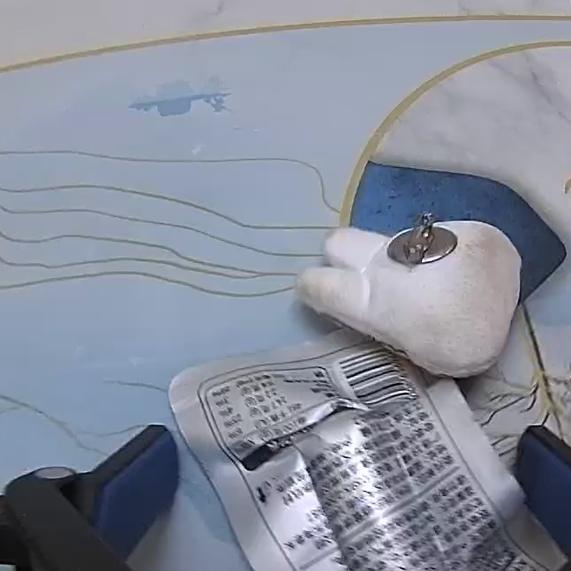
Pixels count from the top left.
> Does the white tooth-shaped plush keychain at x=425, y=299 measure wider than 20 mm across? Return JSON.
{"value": true}
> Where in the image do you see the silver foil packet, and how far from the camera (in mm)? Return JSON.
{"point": [354, 485], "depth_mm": 145}
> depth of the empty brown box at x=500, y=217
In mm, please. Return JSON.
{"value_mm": null}
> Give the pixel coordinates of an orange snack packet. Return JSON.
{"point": null}
